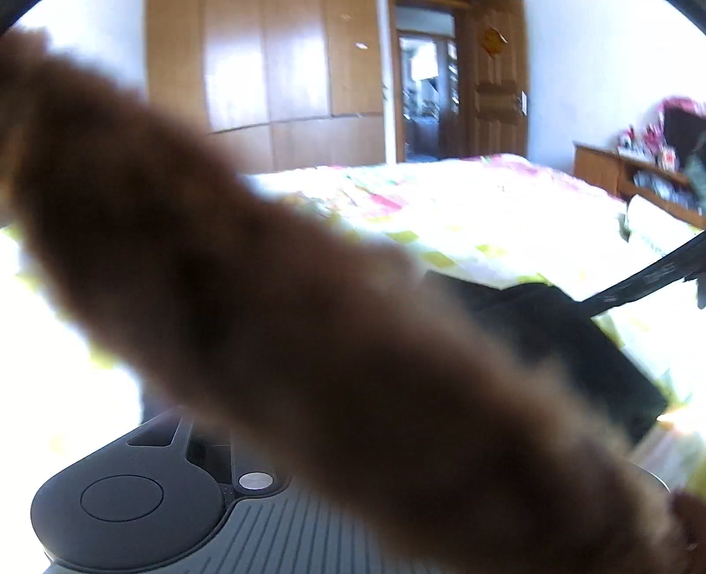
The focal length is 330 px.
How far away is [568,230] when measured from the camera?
1.685 feet

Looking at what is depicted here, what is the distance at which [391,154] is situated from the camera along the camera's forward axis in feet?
8.027

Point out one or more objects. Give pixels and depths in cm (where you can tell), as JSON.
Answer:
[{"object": "doorway", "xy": [424, 88], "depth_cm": 367.3}, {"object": "wooden dresser", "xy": [636, 177]}, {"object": "blurred brown furry band", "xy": [265, 309]}]

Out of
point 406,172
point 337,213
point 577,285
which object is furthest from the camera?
point 406,172

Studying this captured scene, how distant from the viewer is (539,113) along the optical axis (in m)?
2.038

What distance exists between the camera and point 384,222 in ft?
1.902

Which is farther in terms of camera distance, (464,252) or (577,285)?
(464,252)

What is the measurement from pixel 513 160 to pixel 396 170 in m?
0.733

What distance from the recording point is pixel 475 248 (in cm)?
45.2

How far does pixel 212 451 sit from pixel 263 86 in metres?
2.314

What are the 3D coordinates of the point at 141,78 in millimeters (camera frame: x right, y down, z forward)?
(-1387, -1489, 1471)

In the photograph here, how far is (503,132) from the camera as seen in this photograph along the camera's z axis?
2.465 metres

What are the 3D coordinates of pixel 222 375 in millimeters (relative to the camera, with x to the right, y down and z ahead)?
(-27, 15, 65)

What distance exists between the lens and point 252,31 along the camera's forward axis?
154.8 centimetres

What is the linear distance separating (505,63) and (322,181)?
8.164ft

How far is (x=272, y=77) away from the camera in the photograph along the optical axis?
176.4cm

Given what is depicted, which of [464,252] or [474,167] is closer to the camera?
[464,252]

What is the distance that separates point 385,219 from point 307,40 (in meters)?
1.957
